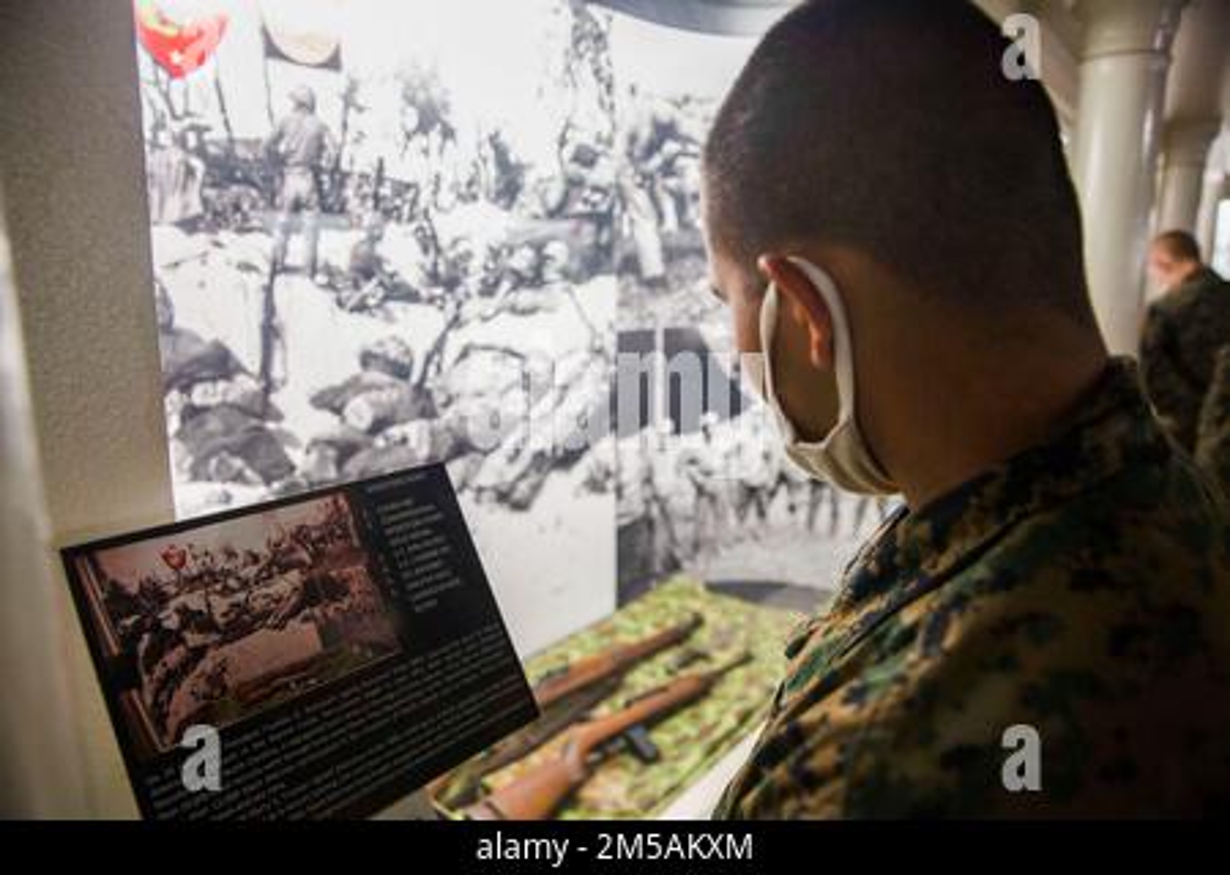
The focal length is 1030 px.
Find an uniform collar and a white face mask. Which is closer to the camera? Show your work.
Uniform collar: at (993, 507), depth ≈ 48.9 cm
White face mask: at (840, 400), depth ≈ 54.4 cm
Comparison: 48.9 < 54.4
Answer: uniform collar
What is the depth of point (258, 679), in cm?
58.1
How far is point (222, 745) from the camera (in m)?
0.55
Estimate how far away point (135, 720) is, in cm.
53.6
